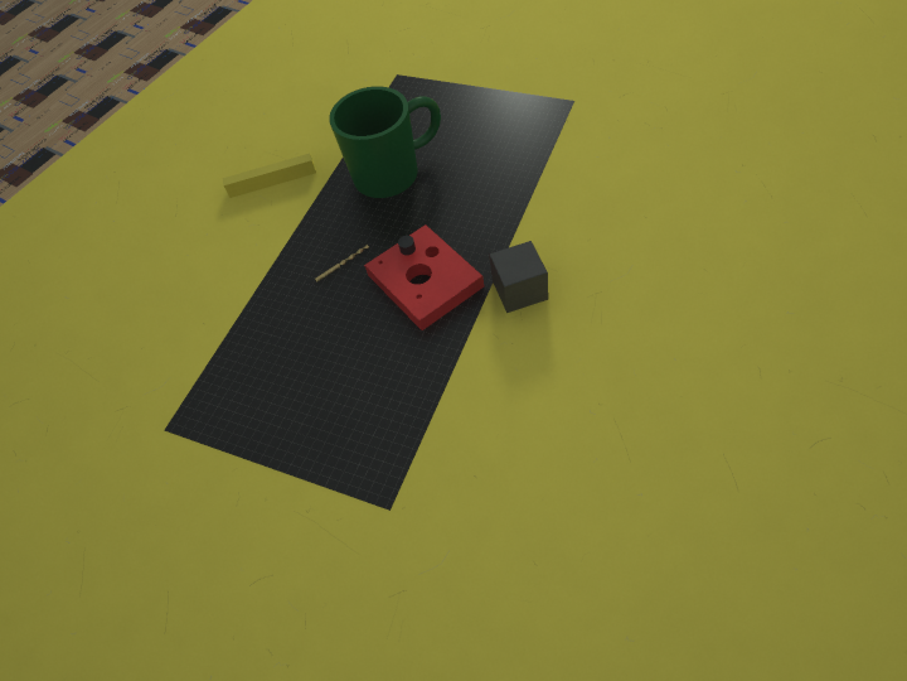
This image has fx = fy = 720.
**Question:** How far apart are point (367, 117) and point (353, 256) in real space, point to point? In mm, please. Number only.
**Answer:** 152

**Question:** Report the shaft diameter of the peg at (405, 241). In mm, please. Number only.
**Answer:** 15

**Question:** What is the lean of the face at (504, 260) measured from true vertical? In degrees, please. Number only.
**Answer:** 90

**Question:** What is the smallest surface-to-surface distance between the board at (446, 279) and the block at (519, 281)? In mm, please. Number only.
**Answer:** 9

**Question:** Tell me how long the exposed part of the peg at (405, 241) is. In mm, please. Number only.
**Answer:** 11

